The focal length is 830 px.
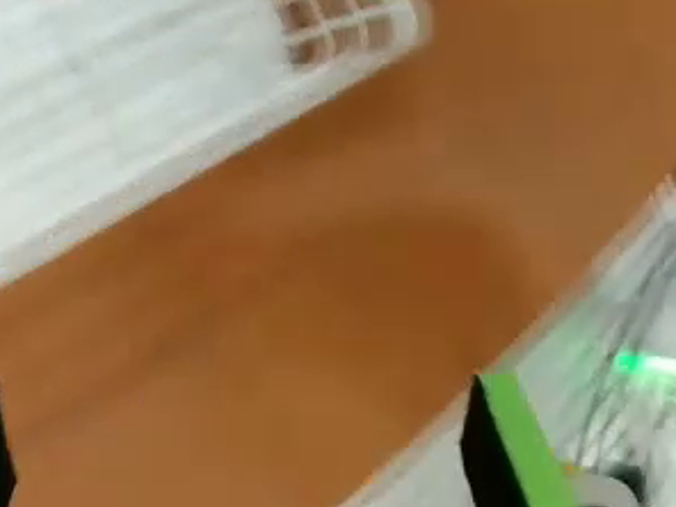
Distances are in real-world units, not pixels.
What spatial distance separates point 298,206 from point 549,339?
0.362 metres

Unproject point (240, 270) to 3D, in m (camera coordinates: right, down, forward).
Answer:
(-0.056, 0.010, 0.480)

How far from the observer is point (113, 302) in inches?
17.22

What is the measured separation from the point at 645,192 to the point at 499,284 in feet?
0.658

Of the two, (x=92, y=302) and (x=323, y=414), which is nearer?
(x=92, y=302)

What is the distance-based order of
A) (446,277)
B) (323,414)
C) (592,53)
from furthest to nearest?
(592,53)
(446,277)
(323,414)

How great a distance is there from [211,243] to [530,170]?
0.887ft

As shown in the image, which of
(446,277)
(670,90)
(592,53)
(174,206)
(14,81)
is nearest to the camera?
(14,81)

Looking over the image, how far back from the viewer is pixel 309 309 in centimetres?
50.7

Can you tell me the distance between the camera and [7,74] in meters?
0.400

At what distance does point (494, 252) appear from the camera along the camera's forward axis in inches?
23.50

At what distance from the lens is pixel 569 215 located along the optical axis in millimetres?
645

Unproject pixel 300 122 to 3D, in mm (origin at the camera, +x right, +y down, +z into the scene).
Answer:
(-22, -80, 499)

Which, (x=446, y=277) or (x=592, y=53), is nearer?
(x=446, y=277)

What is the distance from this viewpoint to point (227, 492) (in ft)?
1.575

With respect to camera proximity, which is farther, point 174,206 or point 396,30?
point 396,30

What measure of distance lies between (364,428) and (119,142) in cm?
24.2

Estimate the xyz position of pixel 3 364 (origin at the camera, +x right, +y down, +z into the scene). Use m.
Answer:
(-0.172, 0.061, 0.404)

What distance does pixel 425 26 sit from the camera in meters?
0.555

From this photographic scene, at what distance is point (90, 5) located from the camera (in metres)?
0.423

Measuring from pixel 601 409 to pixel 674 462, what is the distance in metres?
0.150

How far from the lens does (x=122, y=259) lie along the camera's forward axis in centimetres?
43.9

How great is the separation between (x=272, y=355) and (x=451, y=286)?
0.480 ft
